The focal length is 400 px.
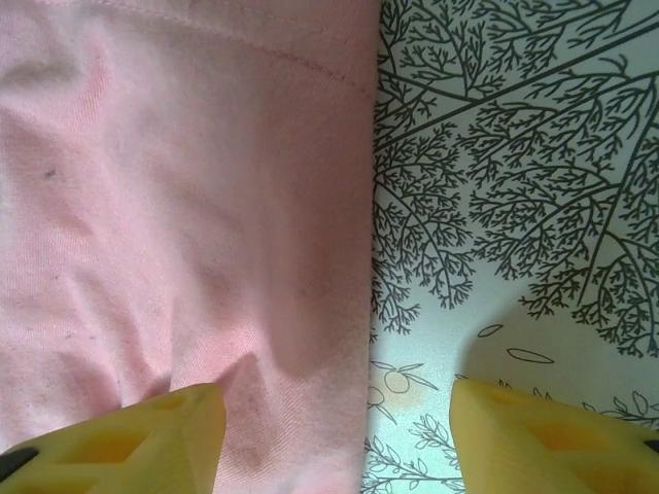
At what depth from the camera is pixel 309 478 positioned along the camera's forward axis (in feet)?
0.398

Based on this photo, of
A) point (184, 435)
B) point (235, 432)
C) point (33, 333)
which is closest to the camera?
point (184, 435)

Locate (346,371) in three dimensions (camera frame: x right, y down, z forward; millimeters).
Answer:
(4, 33, 105)

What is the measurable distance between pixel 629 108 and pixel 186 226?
10.2cm

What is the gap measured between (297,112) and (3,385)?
0.162m

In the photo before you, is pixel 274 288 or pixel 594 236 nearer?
pixel 594 236

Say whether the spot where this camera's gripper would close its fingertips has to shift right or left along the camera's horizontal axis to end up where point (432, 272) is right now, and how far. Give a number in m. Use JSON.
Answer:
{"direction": "right", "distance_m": 0.022}

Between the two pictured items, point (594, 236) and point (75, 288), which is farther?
point (75, 288)

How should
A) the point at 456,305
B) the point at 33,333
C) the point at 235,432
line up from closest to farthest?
the point at 456,305 < the point at 235,432 < the point at 33,333

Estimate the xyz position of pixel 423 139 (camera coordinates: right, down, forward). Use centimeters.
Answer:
(1.9, -2.2, 8.4)

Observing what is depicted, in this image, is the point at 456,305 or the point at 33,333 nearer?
the point at 456,305

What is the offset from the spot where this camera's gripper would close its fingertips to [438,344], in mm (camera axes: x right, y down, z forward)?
(24, -12, 2)

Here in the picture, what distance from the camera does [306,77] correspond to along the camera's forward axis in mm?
86

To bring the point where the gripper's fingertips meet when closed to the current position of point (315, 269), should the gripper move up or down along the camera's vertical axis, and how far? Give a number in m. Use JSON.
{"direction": "up", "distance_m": 0.030}

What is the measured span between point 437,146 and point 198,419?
73mm

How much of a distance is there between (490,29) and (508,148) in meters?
0.022

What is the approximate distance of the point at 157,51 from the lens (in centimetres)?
9.4

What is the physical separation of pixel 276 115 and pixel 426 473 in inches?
3.94

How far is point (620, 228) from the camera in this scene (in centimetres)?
7.3

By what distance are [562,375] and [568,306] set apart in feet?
0.052

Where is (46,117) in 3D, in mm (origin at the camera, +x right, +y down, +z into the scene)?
(-83, -38, 116)

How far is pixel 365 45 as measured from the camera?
8.3 centimetres

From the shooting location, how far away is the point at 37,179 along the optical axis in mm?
125

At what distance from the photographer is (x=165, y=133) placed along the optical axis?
0.102m

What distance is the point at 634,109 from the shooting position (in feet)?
0.222

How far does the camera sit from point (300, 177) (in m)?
0.093

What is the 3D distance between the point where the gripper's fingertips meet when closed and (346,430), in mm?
24
